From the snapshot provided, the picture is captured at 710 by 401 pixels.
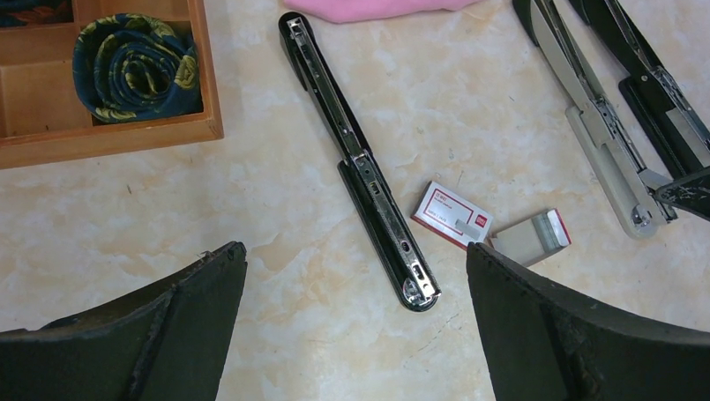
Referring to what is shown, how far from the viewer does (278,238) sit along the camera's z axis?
1.093ft

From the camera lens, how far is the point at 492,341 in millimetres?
121

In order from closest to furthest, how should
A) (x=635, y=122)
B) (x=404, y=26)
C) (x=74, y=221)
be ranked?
(x=74, y=221)
(x=404, y=26)
(x=635, y=122)

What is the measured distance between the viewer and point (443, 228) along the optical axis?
0.34 metres

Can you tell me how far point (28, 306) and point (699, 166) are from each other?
0.63 m

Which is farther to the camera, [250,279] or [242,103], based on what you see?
[242,103]

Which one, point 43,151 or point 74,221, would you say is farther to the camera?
point 74,221

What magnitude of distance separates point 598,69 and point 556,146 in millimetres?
107

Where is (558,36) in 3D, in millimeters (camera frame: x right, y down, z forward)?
(202, -162, 374)

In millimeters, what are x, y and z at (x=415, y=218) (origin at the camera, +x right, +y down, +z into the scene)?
(55, 16, 345)

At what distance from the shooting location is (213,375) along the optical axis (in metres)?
0.12

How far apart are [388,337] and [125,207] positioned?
25.1 cm

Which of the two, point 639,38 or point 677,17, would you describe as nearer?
point 639,38

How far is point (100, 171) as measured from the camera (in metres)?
0.32

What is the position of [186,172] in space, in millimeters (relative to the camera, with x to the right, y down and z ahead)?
(-146, -25, 330)

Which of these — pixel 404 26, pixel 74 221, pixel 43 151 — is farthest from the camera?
pixel 404 26

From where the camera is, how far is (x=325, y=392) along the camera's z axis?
0.32 meters

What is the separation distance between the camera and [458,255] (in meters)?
0.35

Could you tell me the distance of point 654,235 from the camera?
0.39 meters

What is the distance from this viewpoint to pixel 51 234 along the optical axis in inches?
12.10

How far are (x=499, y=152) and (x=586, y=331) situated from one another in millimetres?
328

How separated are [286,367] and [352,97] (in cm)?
24.9

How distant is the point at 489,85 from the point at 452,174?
10.4 centimetres
